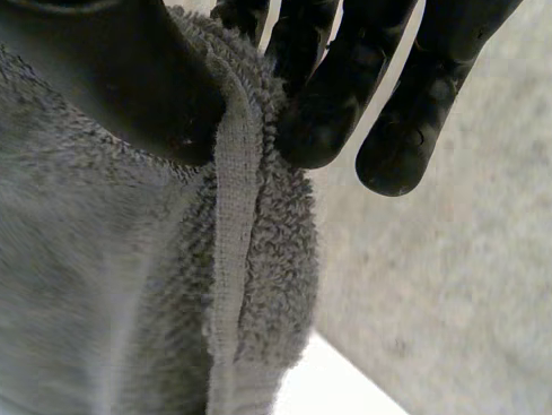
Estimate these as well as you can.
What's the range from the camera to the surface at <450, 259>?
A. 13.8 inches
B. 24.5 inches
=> B. 24.5 inches
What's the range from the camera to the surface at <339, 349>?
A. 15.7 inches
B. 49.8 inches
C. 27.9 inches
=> C. 27.9 inches
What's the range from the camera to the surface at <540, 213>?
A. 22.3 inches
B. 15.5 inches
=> A. 22.3 inches
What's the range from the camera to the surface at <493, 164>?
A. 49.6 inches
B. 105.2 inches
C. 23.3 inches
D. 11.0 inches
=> C. 23.3 inches
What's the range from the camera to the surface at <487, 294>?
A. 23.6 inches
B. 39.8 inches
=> A. 23.6 inches
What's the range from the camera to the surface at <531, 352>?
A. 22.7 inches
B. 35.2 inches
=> A. 22.7 inches
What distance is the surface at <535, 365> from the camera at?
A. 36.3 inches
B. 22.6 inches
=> B. 22.6 inches
